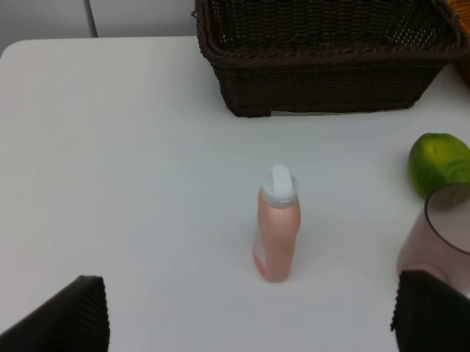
tool tip to the cup, distance please
Give it in centimetres. Round it. Don't use digits. Answer: Twenty-five centimetres.
Is the green fruit left or right of the gripper, and by how much in centimetres? Round it. Don't use digits. Answer: Right: nineteen centimetres.
In which lateral direction, left or right, does the pink bottle sit relative to the gripper? Answer: Right.
fingertips to the pink bottle, forward component along the tool axis only in centimetres? Round it. Don't use digits. Answer: Twenty centimetres.
From the wrist camera, does the dark basket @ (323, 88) show up left or right of the gripper? Answer: Right.
Would the dark basket remain out ahead of the end effector after it moves 16 centimetres forward? Answer: Yes.
Give the along-axis distance from the fingertip plane to the green fruit. Give it in centimetres. Round it. Don't use digits. Answer: Thirty centimetres.
